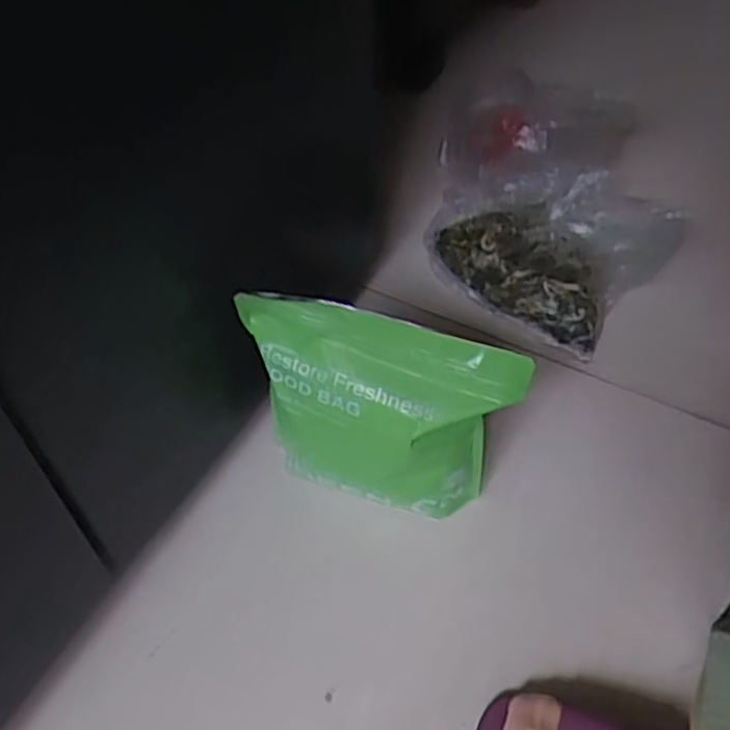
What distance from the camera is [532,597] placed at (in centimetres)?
62.7

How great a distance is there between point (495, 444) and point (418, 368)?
0.189 metres

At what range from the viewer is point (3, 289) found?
70.6cm

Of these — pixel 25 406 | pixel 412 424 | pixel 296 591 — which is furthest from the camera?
pixel 25 406

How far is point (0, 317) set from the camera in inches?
27.98

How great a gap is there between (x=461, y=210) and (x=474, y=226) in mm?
51

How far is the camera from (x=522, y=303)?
0.820m

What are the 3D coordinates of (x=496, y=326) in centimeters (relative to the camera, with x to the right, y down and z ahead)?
(14.5, -4.3, 84.0)

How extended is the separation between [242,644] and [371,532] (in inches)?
5.58

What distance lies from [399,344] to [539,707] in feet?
0.897

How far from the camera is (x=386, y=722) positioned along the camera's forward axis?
0.561 m

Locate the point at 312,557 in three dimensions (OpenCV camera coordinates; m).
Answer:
(-0.044, 0.164, 0.646)

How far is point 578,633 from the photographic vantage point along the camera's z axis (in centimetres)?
60.0

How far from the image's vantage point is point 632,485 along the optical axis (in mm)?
698

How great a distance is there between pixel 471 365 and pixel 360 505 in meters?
0.200

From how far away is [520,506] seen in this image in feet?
2.235

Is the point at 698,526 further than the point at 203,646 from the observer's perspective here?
Yes

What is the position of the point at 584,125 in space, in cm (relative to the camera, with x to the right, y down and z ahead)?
(25.9, -28.2, 90.4)

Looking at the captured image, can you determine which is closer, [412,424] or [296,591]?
[412,424]

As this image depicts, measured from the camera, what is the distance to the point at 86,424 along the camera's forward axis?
2.464 feet

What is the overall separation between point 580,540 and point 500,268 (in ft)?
1.042

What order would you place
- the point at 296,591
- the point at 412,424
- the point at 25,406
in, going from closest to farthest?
the point at 412,424 → the point at 296,591 → the point at 25,406

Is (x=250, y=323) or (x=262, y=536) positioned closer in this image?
(x=250, y=323)
